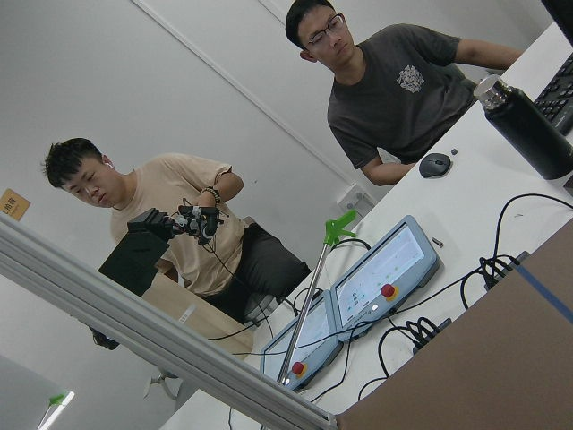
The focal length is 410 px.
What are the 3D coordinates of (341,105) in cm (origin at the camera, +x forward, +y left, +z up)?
(154.3, -20.1, 40.4)

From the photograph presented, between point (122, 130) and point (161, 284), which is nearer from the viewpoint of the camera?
point (161, 284)

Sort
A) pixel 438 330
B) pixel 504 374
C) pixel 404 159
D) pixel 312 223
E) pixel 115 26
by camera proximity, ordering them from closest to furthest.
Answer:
pixel 504 374 < pixel 438 330 < pixel 404 159 < pixel 115 26 < pixel 312 223

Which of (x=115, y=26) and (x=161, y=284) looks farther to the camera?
(x=115, y=26)

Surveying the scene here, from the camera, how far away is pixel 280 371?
1030 millimetres

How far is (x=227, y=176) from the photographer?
5.405 ft

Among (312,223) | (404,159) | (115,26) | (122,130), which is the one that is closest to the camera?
(404,159)

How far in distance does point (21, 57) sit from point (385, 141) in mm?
1963

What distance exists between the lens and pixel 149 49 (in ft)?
7.23

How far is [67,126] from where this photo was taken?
91.22 inches

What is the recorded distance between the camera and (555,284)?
518 mm

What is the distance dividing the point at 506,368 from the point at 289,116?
79.90 inches

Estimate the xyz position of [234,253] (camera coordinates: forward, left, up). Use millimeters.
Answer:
(1682, 217, -160)

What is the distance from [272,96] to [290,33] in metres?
0.84

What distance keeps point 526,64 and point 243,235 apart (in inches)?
45.31

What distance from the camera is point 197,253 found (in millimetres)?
1644

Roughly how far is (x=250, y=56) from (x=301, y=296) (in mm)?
1489

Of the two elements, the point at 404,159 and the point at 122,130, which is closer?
the point at 404,159

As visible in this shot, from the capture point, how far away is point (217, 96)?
7.560 ft

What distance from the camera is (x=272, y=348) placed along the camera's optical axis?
46.62 inches

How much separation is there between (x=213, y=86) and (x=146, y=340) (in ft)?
6.36

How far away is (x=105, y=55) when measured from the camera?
220.2 cm

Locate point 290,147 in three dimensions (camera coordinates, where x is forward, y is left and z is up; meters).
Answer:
(2.426, -0.017, 0.388)
